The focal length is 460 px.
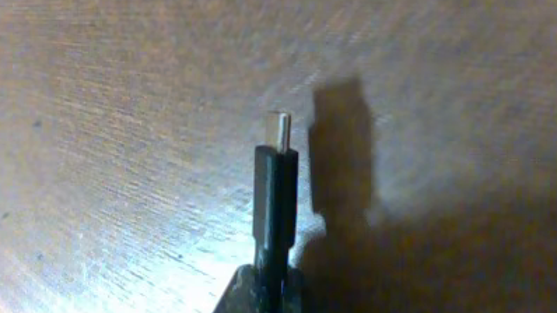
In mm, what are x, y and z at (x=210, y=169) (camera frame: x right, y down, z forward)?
(-17, 3, 114)

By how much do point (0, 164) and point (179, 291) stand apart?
145 mm

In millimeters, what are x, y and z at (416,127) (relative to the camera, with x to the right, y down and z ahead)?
(23, -5, 76)

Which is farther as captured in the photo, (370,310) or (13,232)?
(13,232)

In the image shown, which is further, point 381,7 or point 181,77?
point 181,77

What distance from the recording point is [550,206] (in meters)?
0.065

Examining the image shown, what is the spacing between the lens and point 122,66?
0.444 feet

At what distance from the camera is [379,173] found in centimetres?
8.2

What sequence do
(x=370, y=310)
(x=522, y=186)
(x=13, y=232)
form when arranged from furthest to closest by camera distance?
(x=13, y=232) → (x=370, y=310) → (x=522, y=186)

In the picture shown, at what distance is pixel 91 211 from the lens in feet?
0.530

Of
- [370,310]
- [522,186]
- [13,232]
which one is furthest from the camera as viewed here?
[13,232]

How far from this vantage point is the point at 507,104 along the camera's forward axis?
66mm

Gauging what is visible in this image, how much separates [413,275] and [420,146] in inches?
0.91

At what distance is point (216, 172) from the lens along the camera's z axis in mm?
112

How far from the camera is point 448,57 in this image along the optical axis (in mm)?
71

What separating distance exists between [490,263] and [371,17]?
0.147 ft

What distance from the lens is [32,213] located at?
7.90 inches

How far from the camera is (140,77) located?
130mm

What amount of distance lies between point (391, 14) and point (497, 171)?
3.1 centimetres

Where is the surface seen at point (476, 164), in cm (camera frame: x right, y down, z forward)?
(3.1, 0.1, 7.1)

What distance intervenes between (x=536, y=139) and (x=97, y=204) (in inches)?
5.41

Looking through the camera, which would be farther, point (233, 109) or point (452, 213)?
point (233, 109)
